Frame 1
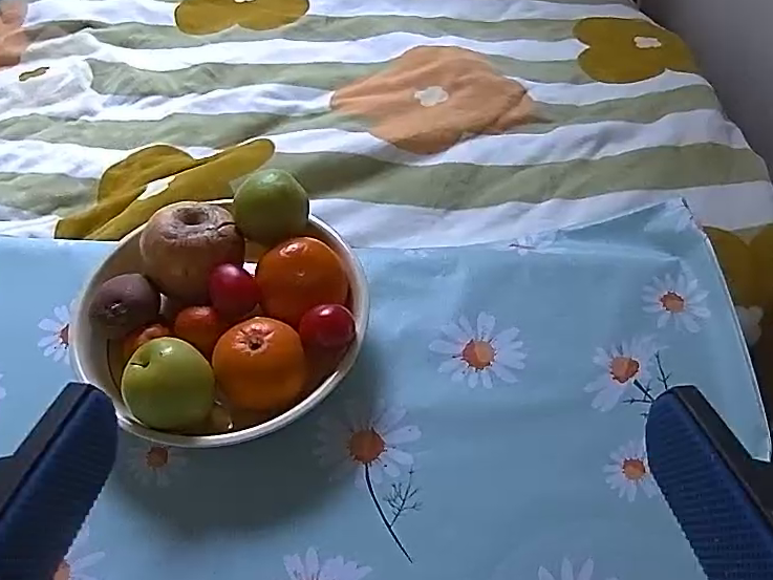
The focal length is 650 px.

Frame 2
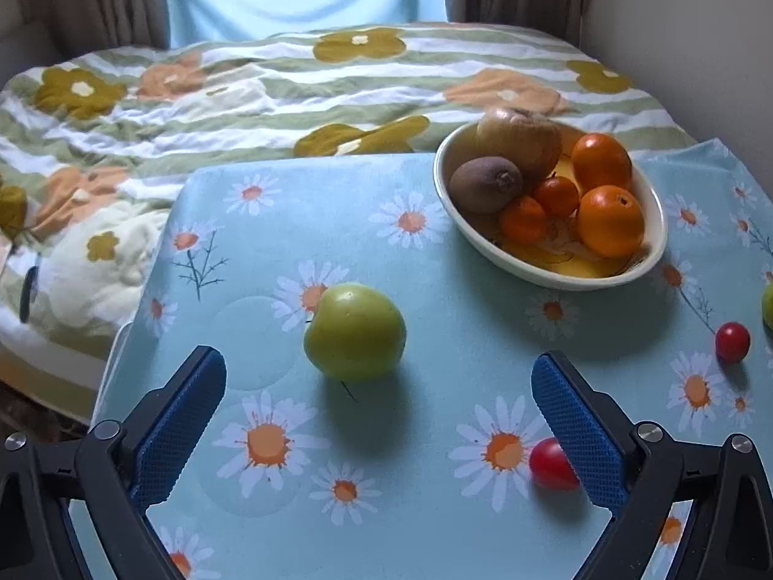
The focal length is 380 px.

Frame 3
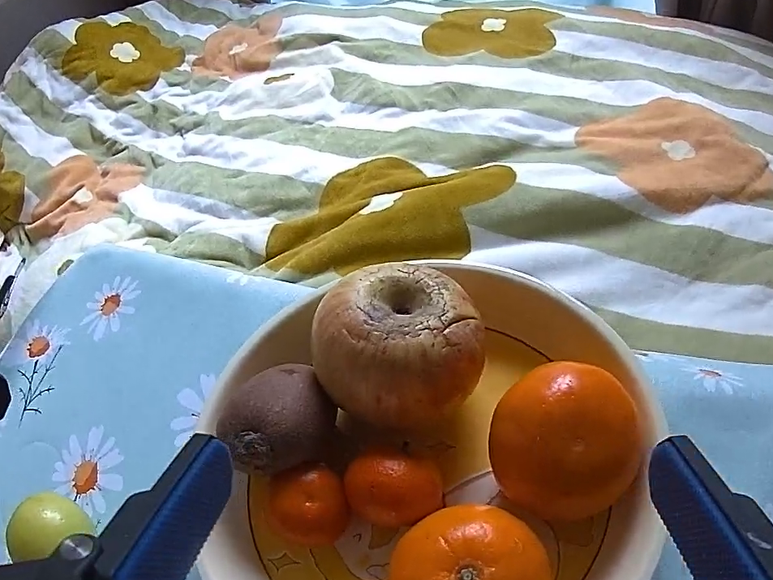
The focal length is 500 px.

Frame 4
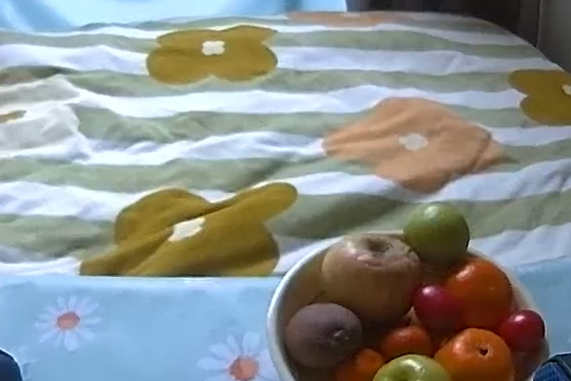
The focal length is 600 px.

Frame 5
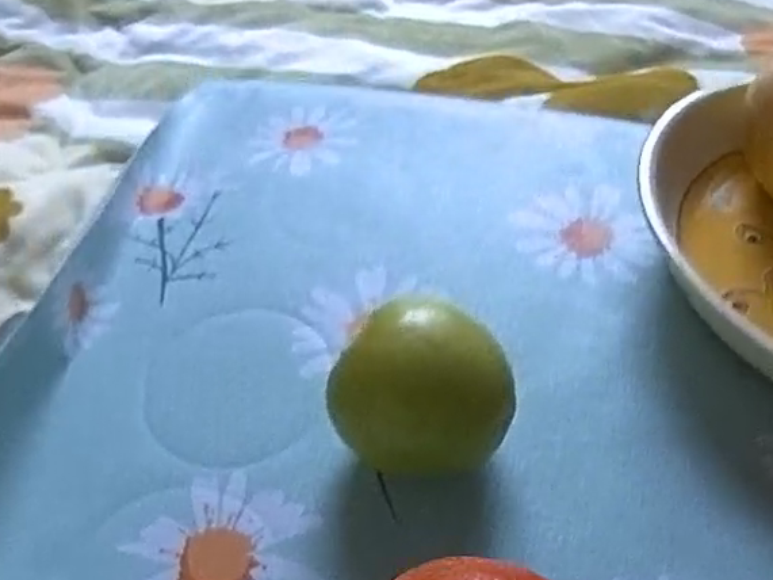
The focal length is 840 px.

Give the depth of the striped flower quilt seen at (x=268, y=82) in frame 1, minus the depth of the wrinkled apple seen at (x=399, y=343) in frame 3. 0.812 meters
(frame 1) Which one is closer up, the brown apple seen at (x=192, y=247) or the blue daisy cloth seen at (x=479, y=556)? the blue daisy cloth
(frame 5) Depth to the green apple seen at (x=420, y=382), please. approx. 0.233 meters
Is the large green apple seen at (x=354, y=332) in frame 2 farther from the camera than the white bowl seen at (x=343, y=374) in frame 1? no
